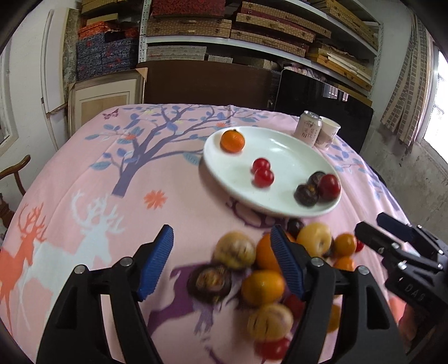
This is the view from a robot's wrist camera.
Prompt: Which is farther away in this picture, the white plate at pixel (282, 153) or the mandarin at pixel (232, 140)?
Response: white plate

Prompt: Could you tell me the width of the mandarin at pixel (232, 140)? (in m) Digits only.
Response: 0.047

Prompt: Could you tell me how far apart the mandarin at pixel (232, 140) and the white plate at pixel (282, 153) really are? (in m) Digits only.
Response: 0.131

